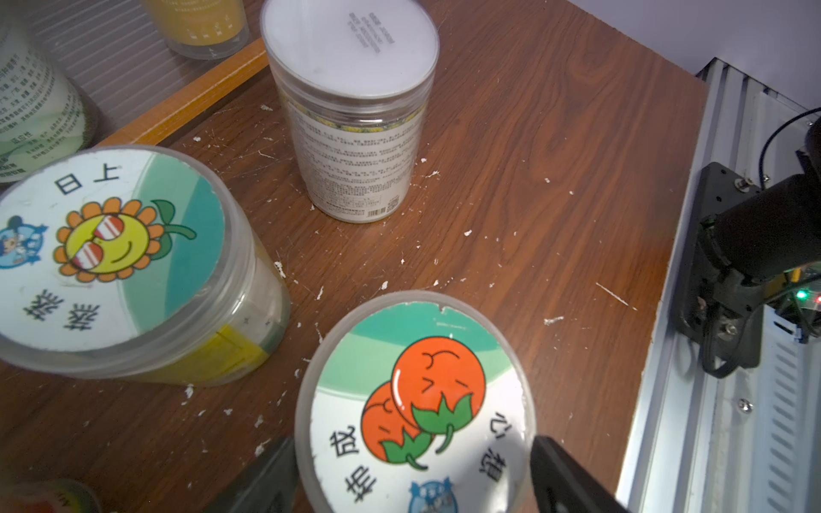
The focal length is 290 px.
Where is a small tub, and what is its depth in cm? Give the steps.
Pixel: (414, 430)
Edges: (297, 401), (533, 401)
Span in pixels = 533 - 297 = 236 px
Physical span ~ 8.1 cm
Distance from the camera = focal length * physical span / span in pixels = 290 * 8.1 / 236 = 10.0 cm
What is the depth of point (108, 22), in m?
0.241
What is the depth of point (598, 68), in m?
0.340
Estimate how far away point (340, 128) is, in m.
0.143
